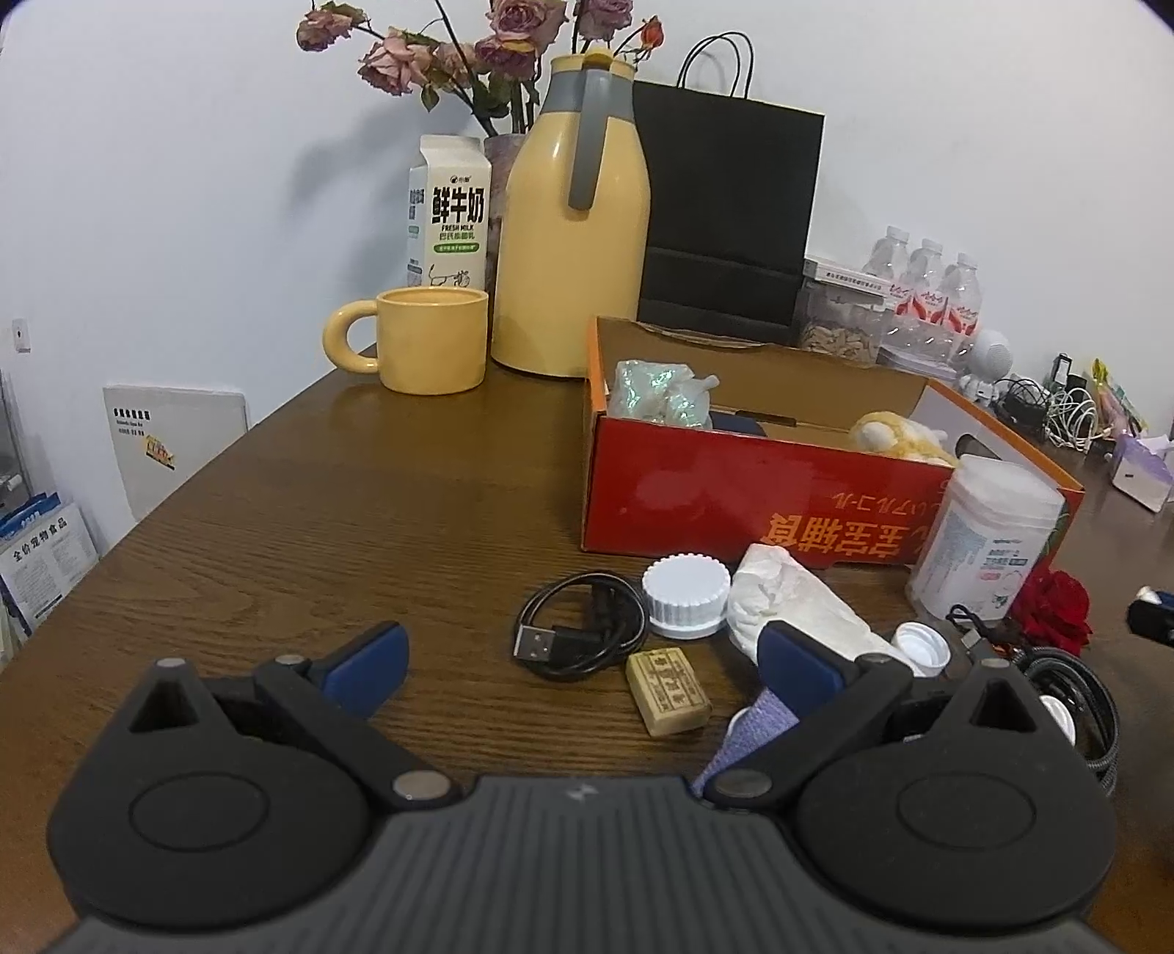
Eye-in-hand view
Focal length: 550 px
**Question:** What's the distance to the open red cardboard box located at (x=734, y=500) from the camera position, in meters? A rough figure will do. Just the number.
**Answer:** 0.24

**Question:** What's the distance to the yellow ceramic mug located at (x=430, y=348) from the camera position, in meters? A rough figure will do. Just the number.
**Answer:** 0.41

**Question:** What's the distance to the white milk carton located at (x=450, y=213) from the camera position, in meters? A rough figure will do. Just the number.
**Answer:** 0.50

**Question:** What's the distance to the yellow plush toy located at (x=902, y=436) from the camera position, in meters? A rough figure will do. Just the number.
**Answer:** 0.32

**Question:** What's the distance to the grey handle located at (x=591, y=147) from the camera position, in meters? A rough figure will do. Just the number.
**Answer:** 0.37

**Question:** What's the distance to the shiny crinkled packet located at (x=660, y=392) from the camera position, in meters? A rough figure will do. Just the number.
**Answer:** 0.28

